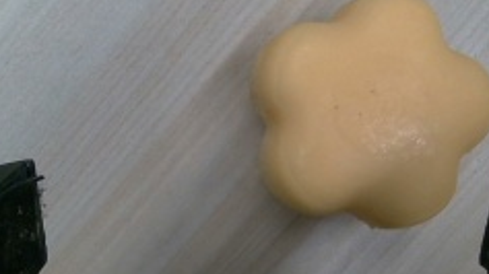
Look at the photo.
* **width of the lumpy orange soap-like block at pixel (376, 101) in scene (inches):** 2.4
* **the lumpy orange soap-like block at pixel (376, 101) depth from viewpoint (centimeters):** 11.0
